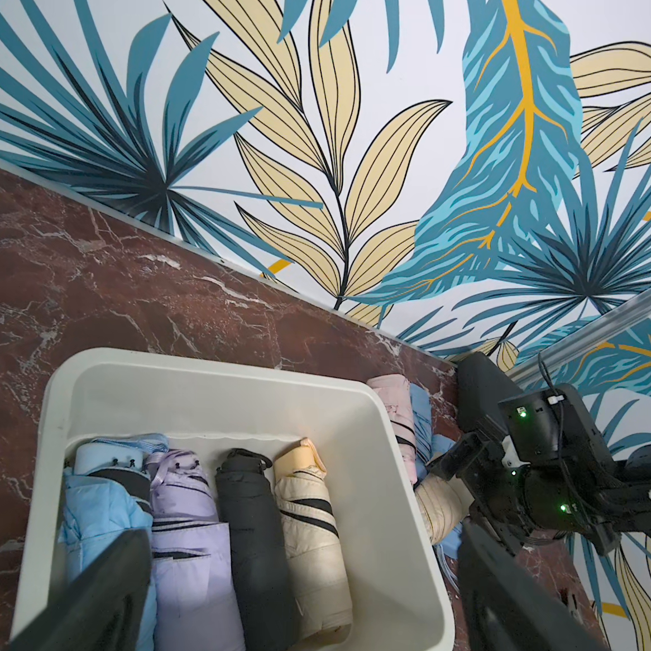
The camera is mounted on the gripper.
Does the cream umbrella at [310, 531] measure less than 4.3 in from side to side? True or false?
true
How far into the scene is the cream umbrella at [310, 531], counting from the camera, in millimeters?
Looks like 368 mm.
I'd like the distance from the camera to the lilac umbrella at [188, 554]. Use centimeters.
Roughly 30.0 cm from the viewpoint.
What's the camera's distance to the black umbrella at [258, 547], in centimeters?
Maybe 34.0 cm.
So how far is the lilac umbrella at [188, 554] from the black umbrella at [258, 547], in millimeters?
Best guess: 67 mm.
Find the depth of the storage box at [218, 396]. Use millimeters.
I'd say 320 mm.
